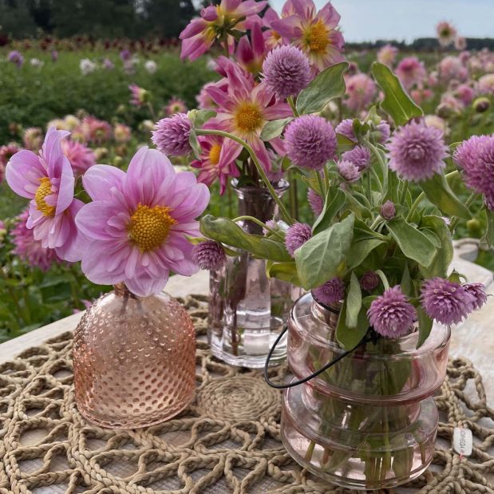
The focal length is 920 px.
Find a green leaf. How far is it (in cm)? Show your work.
Pixel: (243, 239)
Edges: (200, 221), (291, 258)
Size in the image = sqrt((291 - 200)**2 + (258 - 221)**2) = 98 px
Real size ~ 6.4 cm
Depth = focal length * real size / size in the image = 920 * 6.4 / 98 = 60.1 cm
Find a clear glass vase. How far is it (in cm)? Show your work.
Pixel: (361, 402)
Edges: (297, 302), (412, 479)
Size in the image = sqrt((412 - 297)**2 + (479 - 302)**2) = 211 px
Real size ~ 14.4 cm
Depth = focal length * real size / size in the image = 920 * 14.4 / 211 = 62.8 cm
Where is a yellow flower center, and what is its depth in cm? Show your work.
Pixel: (150, 227)
Edges: (136, 245), (165, 207)
Size in the image = sqrt((165 - 136)**2 + (245 - 207)**2) = 48 px
Real size ~ 3.3 cm
Depth = focal length * real size / size in the image = 920 * 3.3 / 48 = 63.2 cm
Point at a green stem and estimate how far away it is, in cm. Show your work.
Pixel: (256, 164)
Edges: (219, 129), (294, 221)
Size in the image = sqrt((294 - 219)**2 + (221 - 129)**2) = 119 px
Real size ~ 8.0 cm
Depth = focal length * real size / size in the image = 920 * 8.0 / 119 = 61.8 cm
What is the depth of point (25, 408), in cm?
73.6
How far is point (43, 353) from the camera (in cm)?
83.0
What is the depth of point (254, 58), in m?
0.715
